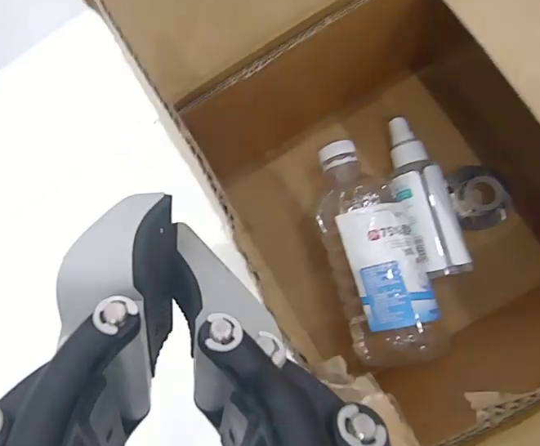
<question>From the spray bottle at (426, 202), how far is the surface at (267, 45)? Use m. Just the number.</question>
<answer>0.186</answer>
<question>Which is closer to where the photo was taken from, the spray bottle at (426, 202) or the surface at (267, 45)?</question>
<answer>surface at (267, 45)</answer>
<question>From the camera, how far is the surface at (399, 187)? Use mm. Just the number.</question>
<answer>359</answer>
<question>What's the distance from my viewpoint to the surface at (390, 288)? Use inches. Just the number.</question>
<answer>12.2</answer>
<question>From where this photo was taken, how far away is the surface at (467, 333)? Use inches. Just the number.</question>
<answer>13.4</answer>
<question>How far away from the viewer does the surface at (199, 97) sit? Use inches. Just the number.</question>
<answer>9.7</answer>
